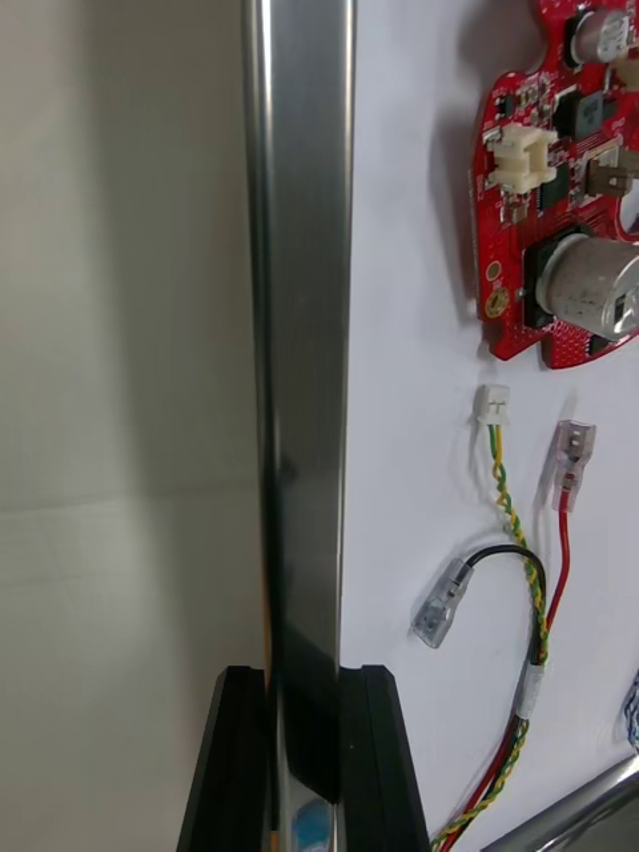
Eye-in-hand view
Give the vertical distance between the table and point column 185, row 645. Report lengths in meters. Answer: Its height is 0.000 m.
